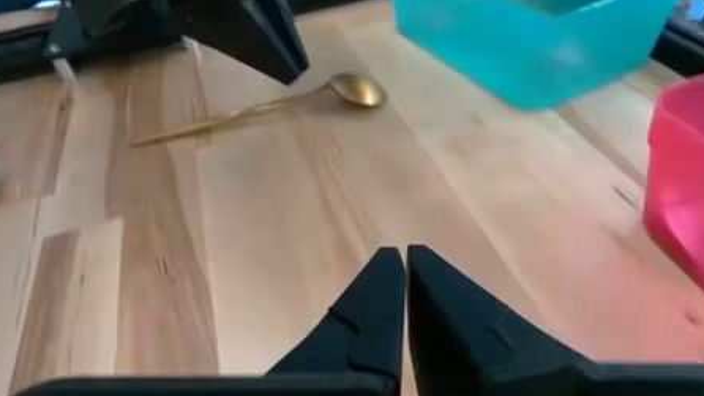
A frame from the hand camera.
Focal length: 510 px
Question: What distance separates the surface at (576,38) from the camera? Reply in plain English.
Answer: Relative to the camera, the surface at (576,38) sits at a depth of 29.2 cm.

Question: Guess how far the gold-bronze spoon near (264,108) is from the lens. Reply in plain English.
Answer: The gold-bronze spoon near (264,108) appears at a camera distance of 36.1 cm.

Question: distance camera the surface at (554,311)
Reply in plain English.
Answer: The scene depth at the surface at (554,311) is 21.9 cm.

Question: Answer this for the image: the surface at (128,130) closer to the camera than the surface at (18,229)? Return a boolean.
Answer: false

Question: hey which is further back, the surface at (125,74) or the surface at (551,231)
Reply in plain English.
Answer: In terms of distance to the camera, between the surface at (125,74) and the surface at (551,231) the larger belongs to the surface at (125,74).

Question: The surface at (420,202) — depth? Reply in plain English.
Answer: From the lens, the surface at (420,202) is about 27.6 cm away.

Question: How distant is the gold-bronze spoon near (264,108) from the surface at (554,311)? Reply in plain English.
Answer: Measured in 3D, the distance from the surface at (554,311) to the gold-bronze spoon near (264,108) is 23.4 cm.

